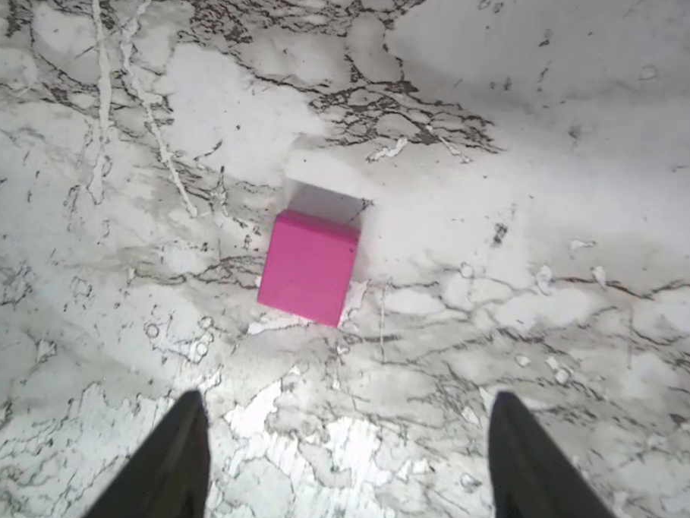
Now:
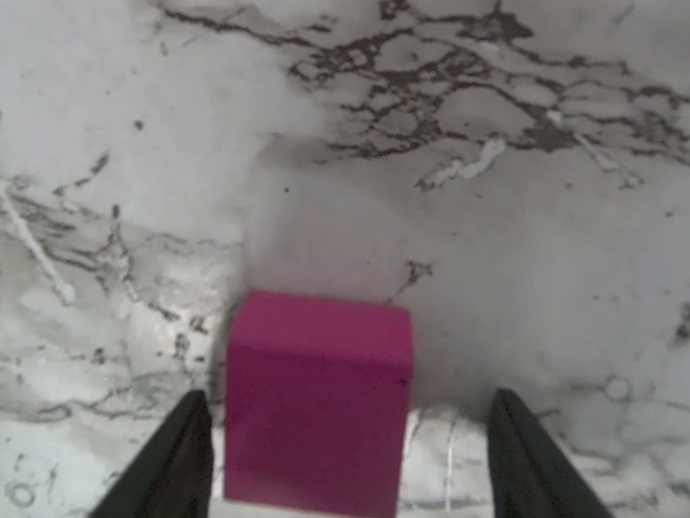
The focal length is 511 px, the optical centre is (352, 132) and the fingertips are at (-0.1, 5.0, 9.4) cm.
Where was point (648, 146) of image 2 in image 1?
[473, 143]
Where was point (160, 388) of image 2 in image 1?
[234, 266]
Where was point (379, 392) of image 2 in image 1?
[341, 251]
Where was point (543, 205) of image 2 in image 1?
[425, 171]
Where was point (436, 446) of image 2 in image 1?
[375, 303]
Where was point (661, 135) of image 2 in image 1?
[478, 138]
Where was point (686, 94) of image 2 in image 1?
[488, 119]
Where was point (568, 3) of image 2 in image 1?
[433, 77]
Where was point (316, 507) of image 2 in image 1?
[310, 326]
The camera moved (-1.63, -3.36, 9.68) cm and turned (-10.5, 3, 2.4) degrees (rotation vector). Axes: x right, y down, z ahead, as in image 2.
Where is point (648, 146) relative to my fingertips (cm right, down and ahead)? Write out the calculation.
Same point in image 1: (473, 143)
Lens distortion: small
Corrected for the turn = (473, 143) rotated by (10.5, -3, -2.4) degrees = (445, 44)
Disparity in x = 445 − 648 = -203 px
Pixels from centre = 445 − 352 = 93 px
Depth = (focal length × move right − pixels from centre × move ahead) / disparity = (511 × (-1.63) − 93 × 9.68) / (-203) = (-832.93 − 900.24) / (-203) = -1733.17 / (-203) = 8.5 cm
Right of the camera = (x − centre x) × depth / focal length = (648 − 352) × 8.5 / 511 = 4.9 cm
Down from the camera = (y − centre y) × depth / focal length = (146 − 132) × 8.5 / 511 = 0.2 cm
From the fingertips = (right, down, depth) − fingertips = (4.9, 0.2, 8.5) − (-0.1, 5.0, 9.4) = (5.0, -4.8, -0.9) cm
Between the fingers? no
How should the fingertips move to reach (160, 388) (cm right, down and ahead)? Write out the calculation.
Same point in image 1: (234, 266)
Lens distortion: small
Corrected for the turn = (234, 266) rotated by (10.5, -3, -2.4) degrees = (213, 176)
Disparity in y = 176 − 388 = -212 px
Pixels from centre = 176 − 132 = 44 px
Depth = (focal length × move down − pixels from centre × move ahead) / disparity = (511 × (-3.36) − 44 × 9.68) / (-212) = (-1716.96 − 425.92) / (-212) = -2142.88 / (-212) = 10.1 cm
Right of the camera ≈ -3.8 cm
Down from the camera ≈ 4.7 cm
From the fingertips = (right, down, depth) − fingertips = (-3.8, 4.7, 10.1) − (-0.1, 5.0, 9.4) = (-3.7, -0.3, 0.7) cm
Between the fingers? maybe
